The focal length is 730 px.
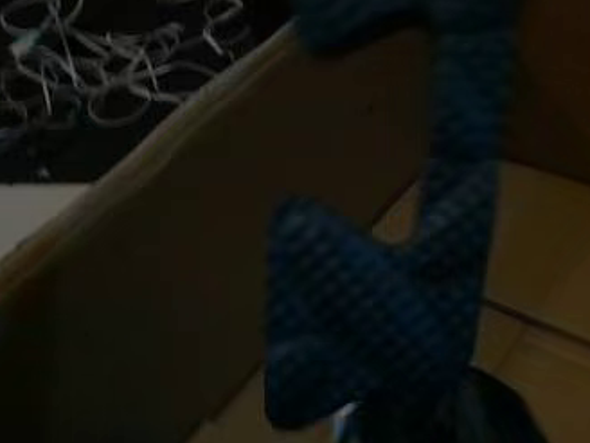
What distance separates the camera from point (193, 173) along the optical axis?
1.240ft

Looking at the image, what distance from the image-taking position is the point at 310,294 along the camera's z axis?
90 millimetres

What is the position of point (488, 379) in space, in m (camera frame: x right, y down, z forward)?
(0.025, 0.020, 0.092)

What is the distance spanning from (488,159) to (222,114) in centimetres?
30.5

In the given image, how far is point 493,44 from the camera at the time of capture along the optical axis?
3.43 inches

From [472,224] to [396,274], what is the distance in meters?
0.011

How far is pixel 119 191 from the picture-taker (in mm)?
351

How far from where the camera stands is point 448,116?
88mm

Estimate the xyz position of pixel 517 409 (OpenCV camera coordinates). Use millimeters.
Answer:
(28, 24, 88)

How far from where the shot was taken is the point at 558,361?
16.37 inches

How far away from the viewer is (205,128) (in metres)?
0.378

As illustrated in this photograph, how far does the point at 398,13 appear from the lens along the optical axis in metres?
0.090

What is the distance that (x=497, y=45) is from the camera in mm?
87

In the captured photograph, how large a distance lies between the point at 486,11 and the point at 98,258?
28.7cm

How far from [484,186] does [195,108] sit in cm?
30.3

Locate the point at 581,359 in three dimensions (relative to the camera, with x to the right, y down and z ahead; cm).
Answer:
(16.9, 8.1, 41.2)
